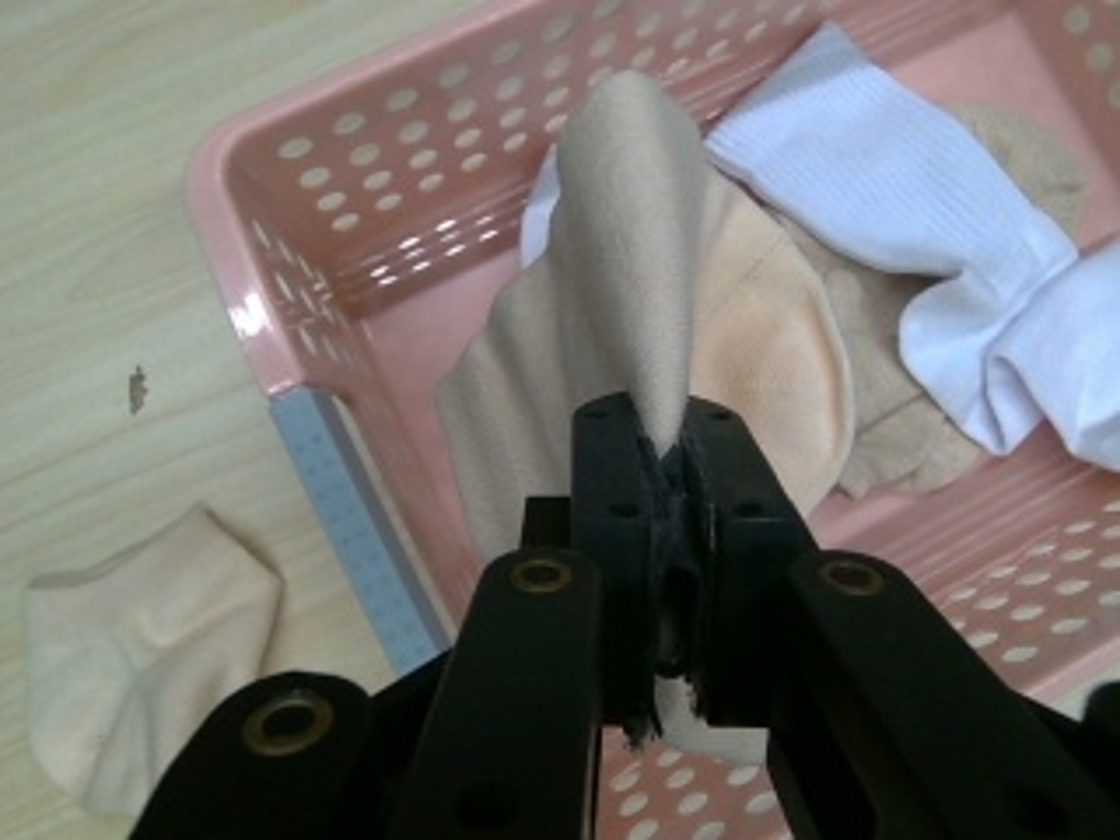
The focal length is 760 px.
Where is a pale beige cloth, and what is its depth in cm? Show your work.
Location: (148, 621)
Endpoints: (37, 750), (228, 536)
Span in pixels = sqrt((228 - 37)^2 + (750 - 536)^2) = 287 px
Physical span ≈ 9.0 cm
Distance = focal length * physical span / span in pixels = 760 * 9.0 / 287 = 23.8 cm
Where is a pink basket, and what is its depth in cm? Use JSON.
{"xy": [358, 183], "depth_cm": 22.3}
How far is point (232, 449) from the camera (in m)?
0.255
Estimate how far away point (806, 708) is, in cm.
7.3
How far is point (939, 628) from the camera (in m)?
0.065
